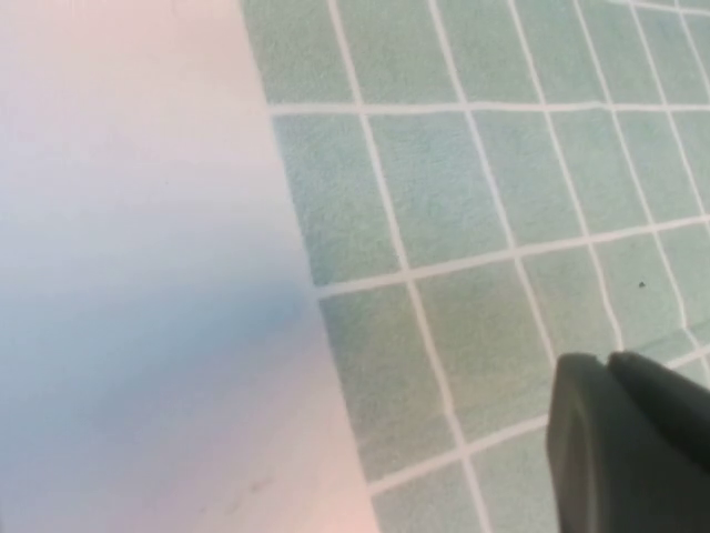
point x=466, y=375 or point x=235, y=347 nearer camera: Point x=235, y=347
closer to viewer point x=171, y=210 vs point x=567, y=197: Point x=171, y=210
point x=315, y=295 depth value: 6.3 inches
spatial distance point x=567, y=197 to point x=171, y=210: 5.3 inches
